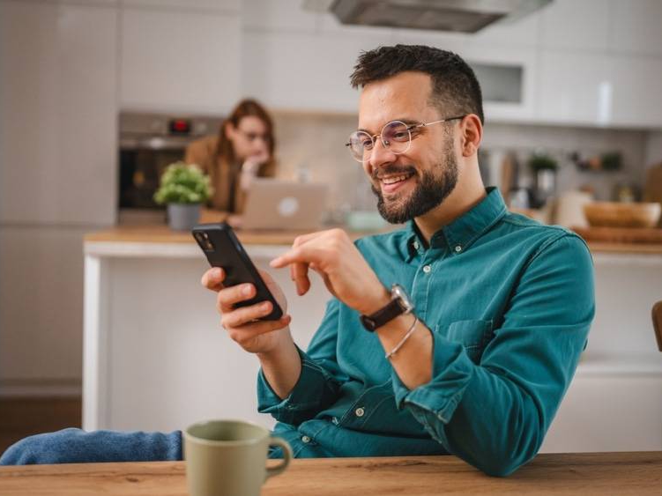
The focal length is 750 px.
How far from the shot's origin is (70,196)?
13.6 ft

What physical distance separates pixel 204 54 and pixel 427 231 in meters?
3.18

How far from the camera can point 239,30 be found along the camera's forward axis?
4.26 metres

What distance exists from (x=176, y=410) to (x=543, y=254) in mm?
1901

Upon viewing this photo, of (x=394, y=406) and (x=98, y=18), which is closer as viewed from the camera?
(x=394, y=406)

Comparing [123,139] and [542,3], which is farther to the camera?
[123,139]

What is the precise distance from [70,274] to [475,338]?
3.45 meters

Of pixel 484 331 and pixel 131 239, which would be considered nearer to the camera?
pixel 484 331

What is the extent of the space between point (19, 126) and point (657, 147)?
13.4 feet

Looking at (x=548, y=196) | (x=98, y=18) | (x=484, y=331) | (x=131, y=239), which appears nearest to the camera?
(x=484, y=331)

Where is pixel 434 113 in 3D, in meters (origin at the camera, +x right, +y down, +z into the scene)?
(0.17, -0.23, 1.27)

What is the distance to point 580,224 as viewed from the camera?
194 inches

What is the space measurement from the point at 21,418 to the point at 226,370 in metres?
1.49

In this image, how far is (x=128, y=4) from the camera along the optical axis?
4139mm

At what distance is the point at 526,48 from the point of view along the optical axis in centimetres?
475

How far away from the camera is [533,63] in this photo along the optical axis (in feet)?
15.6

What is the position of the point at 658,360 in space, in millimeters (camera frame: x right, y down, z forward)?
(1299, 447, 2953)

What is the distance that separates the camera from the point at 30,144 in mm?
4093

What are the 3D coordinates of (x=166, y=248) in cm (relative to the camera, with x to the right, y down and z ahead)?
(-55, 0, 252)

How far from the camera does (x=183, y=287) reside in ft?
8.91

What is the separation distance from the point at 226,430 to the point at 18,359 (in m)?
3.81

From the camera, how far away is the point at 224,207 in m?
4.08

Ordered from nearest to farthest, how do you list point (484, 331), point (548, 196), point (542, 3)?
point (484, 331)
point (542, 3)
point (548, 196)
